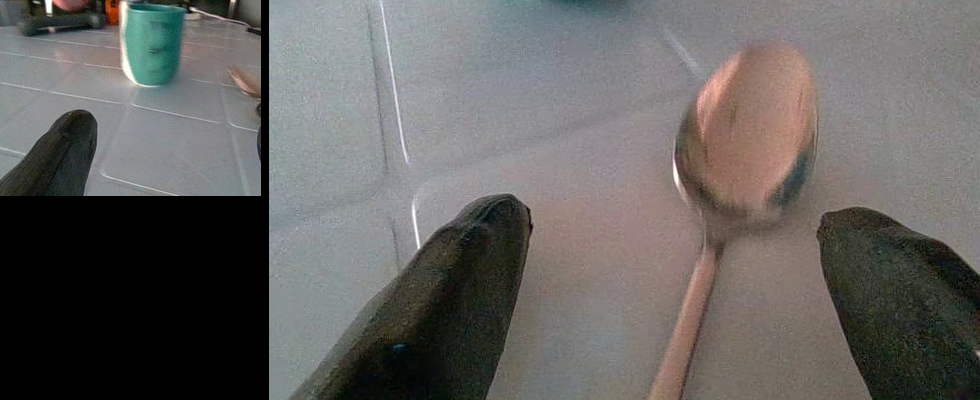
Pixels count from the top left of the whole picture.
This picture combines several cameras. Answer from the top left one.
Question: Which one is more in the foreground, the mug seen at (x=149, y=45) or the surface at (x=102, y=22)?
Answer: the mug seen at (x=149, y=45)

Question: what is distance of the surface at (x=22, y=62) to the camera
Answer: approximately 41.7 cm

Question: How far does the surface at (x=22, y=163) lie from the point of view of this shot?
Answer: approximately 7.0 cm

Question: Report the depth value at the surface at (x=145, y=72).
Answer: approximately 29.9 cm

